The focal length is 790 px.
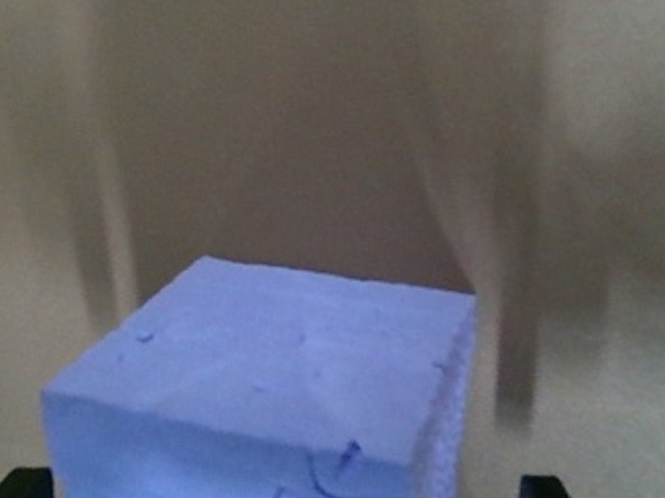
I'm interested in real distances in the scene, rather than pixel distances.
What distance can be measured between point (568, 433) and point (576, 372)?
0.015 metres

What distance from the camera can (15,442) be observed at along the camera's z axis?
8.62 inches

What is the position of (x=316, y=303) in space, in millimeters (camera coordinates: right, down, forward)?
(-3, 11, 156)

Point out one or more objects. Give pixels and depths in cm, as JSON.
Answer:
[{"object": "purple block", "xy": [257, 494], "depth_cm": 12.0}]

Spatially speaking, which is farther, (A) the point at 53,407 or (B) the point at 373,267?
(B) the point at 373,267

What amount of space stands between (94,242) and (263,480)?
0.088 meters

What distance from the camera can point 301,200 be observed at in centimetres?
16.4

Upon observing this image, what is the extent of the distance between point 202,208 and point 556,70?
0.261 ft

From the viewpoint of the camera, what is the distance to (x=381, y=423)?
12.0cm

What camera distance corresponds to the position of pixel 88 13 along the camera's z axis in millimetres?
164

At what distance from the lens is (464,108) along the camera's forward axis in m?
0.146

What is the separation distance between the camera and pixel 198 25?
157mm

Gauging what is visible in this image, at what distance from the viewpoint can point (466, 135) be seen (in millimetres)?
148

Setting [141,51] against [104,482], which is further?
[141,51]

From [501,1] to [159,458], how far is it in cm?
9.6

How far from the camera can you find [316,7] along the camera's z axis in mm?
148

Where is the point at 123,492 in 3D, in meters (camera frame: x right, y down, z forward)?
(-0.034, 0.039, 0.129)
